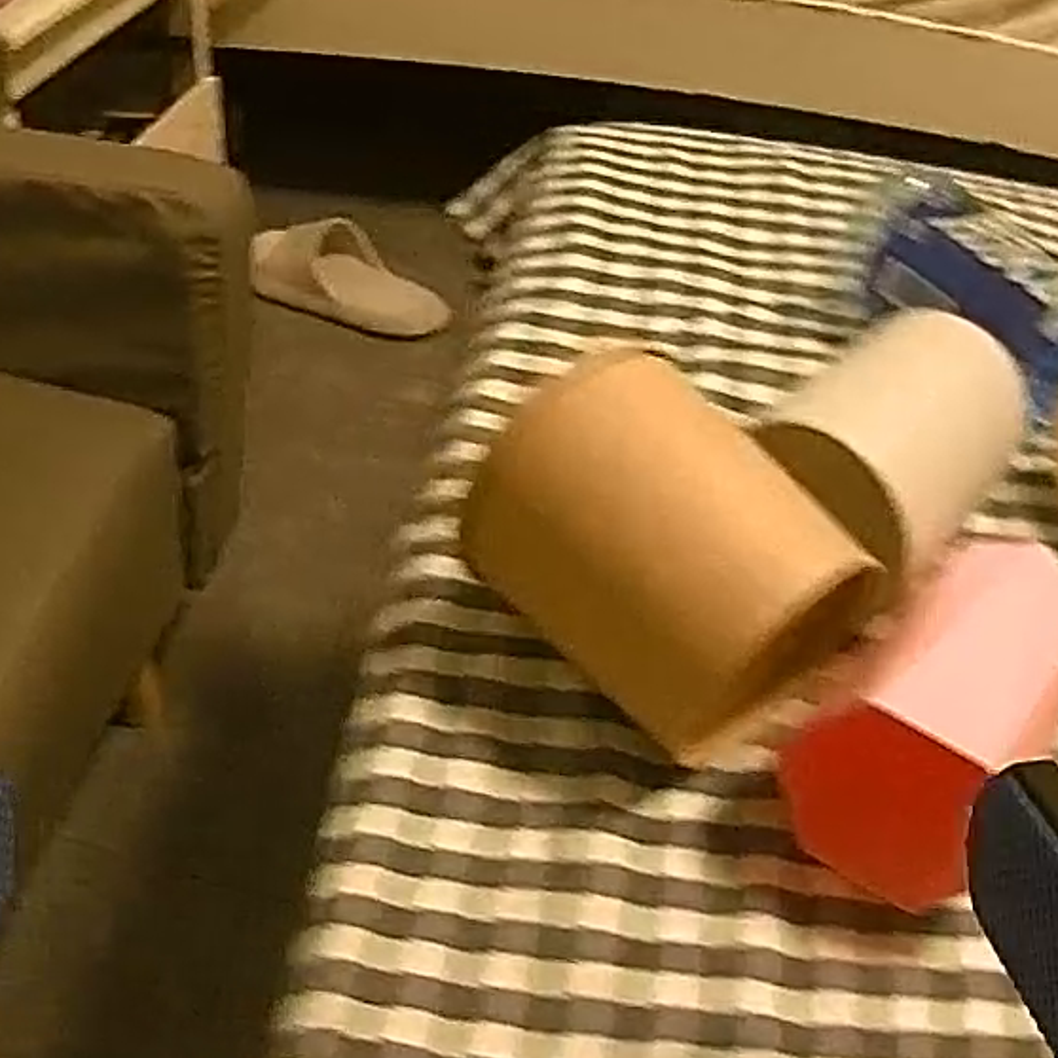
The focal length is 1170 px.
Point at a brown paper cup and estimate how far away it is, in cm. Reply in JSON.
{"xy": [628, 518], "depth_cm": 28.4}
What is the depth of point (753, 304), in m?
0.49
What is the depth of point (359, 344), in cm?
131.9
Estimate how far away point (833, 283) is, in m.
0.51
